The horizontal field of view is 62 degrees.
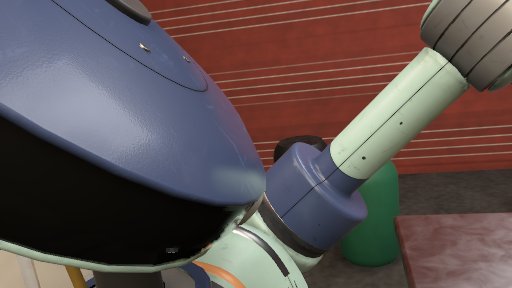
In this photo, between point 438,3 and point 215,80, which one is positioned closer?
point 438,3

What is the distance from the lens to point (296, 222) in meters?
0.417

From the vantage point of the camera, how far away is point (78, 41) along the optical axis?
0.139m

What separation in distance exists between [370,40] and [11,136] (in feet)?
12.084

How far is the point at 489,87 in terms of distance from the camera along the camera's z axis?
35.0 centimetres

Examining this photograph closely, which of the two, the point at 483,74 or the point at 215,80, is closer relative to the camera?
the point at 483,74

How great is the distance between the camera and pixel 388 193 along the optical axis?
233.8 cm

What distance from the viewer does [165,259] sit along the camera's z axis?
164 mm

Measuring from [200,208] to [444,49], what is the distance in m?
0.283

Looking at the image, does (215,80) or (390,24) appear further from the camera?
(215,80)

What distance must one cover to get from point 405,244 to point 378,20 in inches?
114.04

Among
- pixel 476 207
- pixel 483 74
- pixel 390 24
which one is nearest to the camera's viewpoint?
pixel 483 74

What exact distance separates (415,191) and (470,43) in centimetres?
330.3

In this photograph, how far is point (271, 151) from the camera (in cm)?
397.8

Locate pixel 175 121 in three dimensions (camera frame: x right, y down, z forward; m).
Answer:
(-0.029, -0.008, 0.156)

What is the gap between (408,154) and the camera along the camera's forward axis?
12.283ft

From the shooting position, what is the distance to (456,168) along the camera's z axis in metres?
3.698

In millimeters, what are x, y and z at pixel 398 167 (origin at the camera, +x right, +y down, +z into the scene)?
(1262, 208, 3792)

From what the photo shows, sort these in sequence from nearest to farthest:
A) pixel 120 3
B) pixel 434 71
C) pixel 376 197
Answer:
1. pixel 120 3
2. pixel 434 71
3. pixel 376 197

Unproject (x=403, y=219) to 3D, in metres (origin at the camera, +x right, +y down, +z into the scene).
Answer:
(0.368, 0.188, 1.069)

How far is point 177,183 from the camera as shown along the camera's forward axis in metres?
0.140

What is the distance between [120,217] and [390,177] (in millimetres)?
2343

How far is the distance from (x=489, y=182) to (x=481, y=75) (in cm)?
350.9
